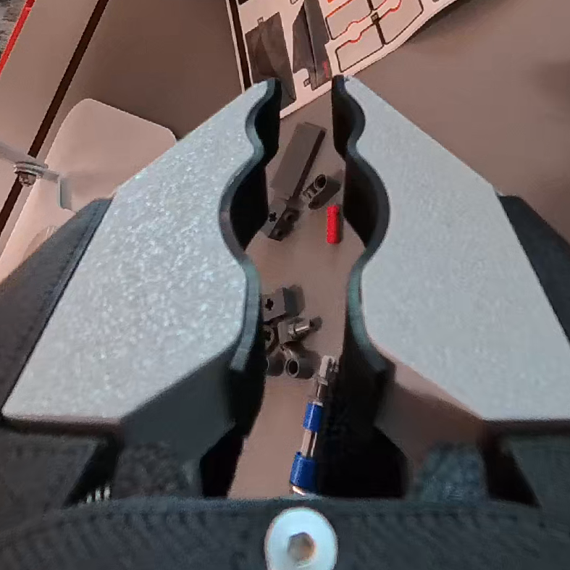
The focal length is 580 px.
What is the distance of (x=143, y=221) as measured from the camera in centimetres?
9.1

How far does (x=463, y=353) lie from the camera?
7.3 centimetres

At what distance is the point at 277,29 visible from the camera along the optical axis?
27.6cm

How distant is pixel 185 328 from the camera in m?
0.077

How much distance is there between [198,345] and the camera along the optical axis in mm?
75

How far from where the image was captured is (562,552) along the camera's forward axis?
55 millimetres
